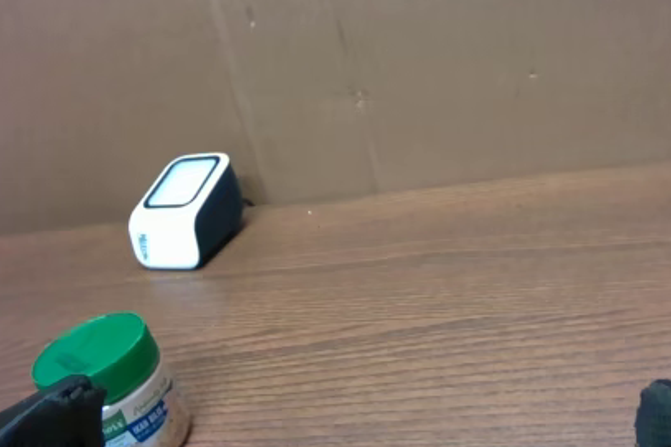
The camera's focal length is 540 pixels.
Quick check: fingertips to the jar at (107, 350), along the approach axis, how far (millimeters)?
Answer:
177 millimeters
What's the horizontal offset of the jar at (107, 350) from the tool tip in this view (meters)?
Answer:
0.163 meters left
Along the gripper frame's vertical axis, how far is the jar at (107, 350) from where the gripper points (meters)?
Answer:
0.135 meters down
